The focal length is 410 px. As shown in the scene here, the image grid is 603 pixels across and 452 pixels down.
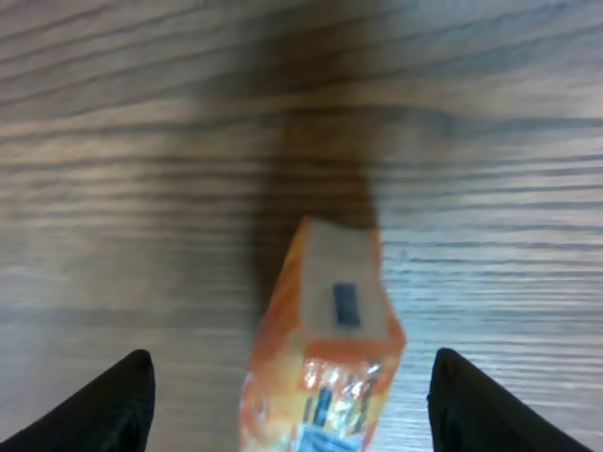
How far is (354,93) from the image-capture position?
0.107 m

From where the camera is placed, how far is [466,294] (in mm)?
131

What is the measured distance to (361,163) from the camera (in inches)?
4.55

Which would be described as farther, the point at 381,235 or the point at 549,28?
the point at 381,235

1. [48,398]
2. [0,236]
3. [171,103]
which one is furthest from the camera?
[48,398]

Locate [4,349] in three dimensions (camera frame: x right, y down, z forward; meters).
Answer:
(-0.130, 0.054, 0.171)

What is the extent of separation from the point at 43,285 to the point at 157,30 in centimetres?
10.6

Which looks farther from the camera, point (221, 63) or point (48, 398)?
point (48, 398)

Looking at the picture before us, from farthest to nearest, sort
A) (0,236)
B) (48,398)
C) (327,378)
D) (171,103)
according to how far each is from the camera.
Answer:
(48,398)
(0,236)
(171,103)
(327,378)

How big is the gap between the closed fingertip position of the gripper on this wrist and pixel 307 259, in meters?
0.031

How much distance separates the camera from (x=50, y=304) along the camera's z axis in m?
0.155

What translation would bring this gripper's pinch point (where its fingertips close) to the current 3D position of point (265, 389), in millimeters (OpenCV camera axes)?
(-4, 6, 4)

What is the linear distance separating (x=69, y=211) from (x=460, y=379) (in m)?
0.127

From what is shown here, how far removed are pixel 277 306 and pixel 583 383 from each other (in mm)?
114

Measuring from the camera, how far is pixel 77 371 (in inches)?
6.74

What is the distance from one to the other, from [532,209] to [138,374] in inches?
4.32

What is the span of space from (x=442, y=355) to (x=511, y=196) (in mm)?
53

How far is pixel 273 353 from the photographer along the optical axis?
3.83 inches

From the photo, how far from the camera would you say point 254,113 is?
4.43 inches

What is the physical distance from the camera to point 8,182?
132 mm

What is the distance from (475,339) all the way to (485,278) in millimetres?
25

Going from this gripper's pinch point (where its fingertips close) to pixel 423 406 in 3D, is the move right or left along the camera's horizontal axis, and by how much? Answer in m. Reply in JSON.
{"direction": "right", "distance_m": 0.030}

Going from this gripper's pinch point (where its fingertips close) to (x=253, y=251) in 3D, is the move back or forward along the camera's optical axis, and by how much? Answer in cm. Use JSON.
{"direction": "forward", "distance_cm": 3.8}

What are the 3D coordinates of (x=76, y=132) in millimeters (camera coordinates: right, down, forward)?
(-69, -29, 121)

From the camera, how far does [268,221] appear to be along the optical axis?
12.7cm

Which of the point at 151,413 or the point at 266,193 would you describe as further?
the point at 266,193

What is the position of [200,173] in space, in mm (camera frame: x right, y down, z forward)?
(-31, -16, 123)
